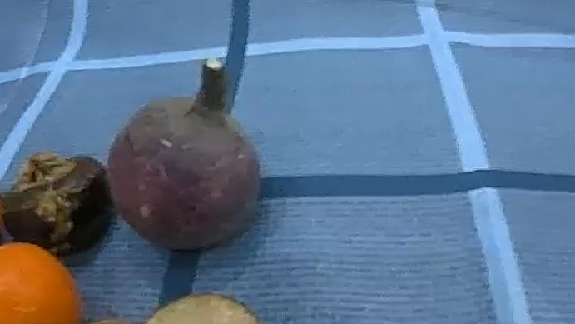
Question: would the purple fruit at (185, 175) be more than 1 inch across
Answer: Yes.

Question: How far back from the lens is the purple fruit at (185, 175)?
Answer: Around 6 inches.

